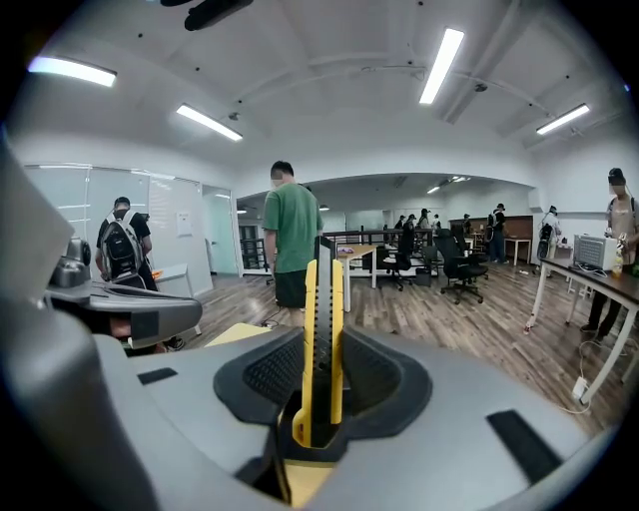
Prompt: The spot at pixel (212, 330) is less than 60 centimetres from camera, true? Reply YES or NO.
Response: NO

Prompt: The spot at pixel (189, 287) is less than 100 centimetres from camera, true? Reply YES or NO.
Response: NO

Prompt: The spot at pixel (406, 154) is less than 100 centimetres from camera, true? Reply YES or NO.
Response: NO

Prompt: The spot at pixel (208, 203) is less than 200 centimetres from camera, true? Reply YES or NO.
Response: NO

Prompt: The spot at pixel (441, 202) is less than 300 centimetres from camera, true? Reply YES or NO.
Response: NO

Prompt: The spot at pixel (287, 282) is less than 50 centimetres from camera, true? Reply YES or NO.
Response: NO

